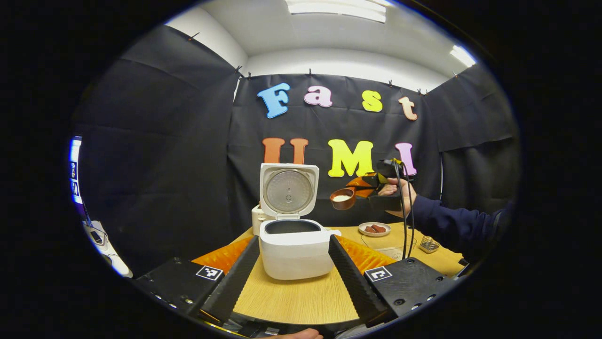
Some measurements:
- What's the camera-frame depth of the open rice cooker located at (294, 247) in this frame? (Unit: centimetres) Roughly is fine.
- 30 centimeters
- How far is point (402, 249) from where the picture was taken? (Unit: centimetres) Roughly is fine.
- 46 centimeters
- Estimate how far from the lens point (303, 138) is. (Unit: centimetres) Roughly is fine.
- 102 centimeters
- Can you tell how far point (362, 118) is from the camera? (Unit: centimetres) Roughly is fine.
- 101 centimeters
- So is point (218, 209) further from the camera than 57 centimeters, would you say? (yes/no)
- yes
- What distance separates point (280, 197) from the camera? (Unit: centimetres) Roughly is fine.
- 56 centimeters
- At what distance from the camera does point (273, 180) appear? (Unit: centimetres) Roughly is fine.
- 54 centimeters
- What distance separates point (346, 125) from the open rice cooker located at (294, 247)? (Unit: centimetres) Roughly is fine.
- 99 centimeters
